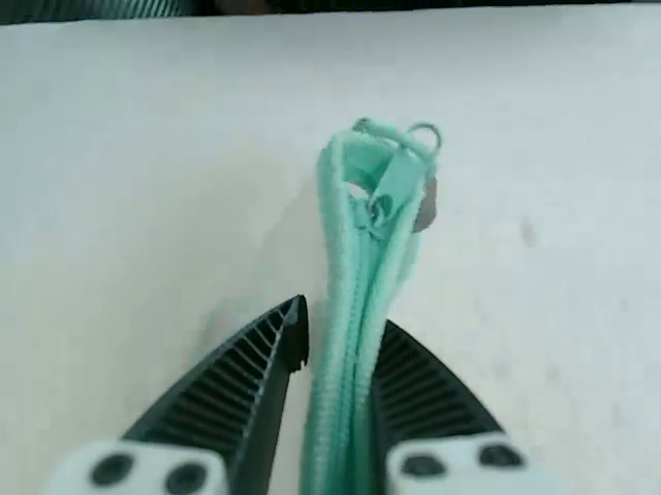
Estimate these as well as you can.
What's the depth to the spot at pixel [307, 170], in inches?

11.9 in

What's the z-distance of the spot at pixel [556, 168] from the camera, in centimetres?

27.7 cm

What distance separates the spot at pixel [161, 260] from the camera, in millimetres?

300 mm

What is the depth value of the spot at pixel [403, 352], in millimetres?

115 mm

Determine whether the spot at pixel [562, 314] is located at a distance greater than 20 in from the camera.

no

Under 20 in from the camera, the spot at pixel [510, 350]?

yes

